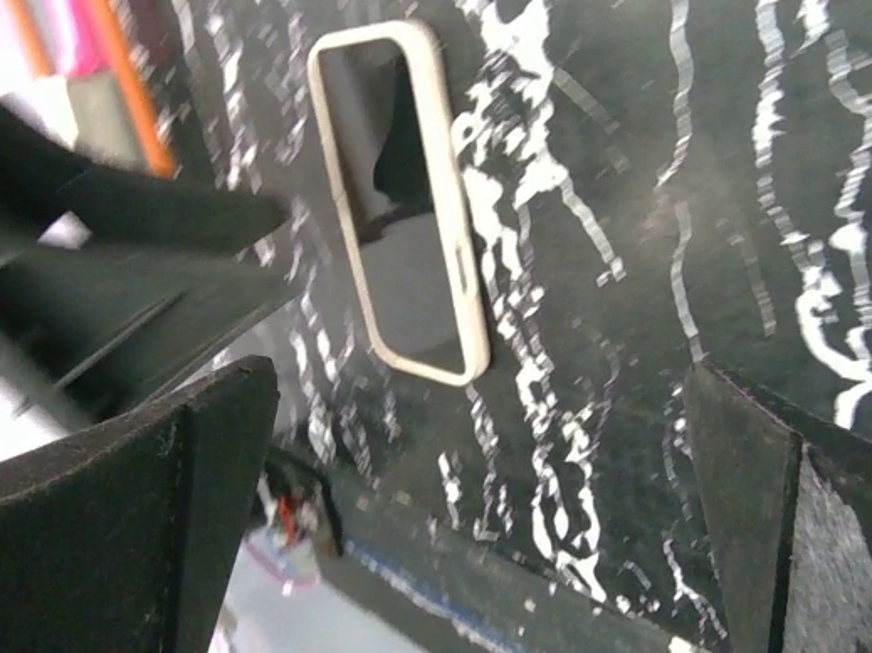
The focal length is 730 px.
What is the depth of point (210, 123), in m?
0.434
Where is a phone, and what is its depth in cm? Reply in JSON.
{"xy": [373, 62], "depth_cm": 29.3}
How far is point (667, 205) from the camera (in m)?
0.229
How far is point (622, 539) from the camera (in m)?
0.300
